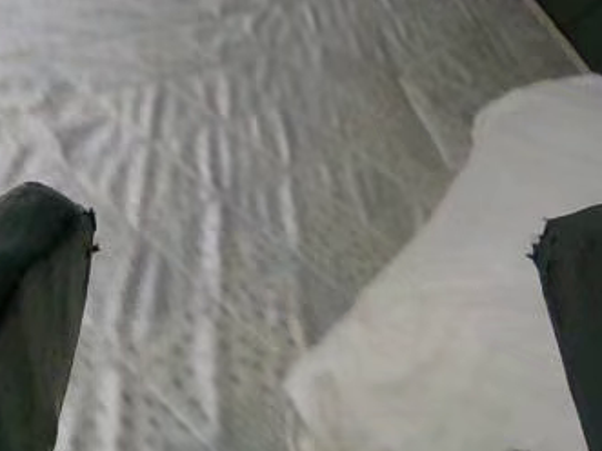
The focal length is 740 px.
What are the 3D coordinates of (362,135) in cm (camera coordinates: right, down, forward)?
(7.0, -10.2, 83.4)

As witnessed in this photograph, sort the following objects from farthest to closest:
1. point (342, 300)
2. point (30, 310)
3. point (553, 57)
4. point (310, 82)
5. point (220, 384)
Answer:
point (553, 57) → point (310, 82) → point (342, 300) → point (220, 384) → point (30, 310)

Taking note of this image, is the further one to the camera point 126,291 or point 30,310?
point 126,291

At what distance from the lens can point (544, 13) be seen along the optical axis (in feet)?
4.16

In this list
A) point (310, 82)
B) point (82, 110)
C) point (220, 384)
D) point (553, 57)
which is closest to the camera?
point (220, 384)

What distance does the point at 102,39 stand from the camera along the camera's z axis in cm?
84.3

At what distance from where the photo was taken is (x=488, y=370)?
1.448 ft

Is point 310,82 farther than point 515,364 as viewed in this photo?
Yes

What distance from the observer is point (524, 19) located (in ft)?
4.07

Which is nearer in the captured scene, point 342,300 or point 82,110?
point 342,300

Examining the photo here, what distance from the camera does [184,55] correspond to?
0.86 metres

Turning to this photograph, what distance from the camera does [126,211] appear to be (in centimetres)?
63.1

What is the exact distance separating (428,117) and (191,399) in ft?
1.74

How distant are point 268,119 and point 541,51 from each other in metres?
0.56

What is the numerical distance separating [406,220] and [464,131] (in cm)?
22.6

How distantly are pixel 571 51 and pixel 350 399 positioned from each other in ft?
2.96

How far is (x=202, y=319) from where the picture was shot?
1.846 ft

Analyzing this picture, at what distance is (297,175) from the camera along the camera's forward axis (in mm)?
741

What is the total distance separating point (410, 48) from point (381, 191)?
36.5cm

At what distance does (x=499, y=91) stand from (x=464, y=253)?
551mm

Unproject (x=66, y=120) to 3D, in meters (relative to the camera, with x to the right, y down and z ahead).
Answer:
(-0.229, -0.103, 0.703)

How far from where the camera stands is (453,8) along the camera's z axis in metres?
1.20

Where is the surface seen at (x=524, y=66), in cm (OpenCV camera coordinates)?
(33.1, -23.7, 109.9)
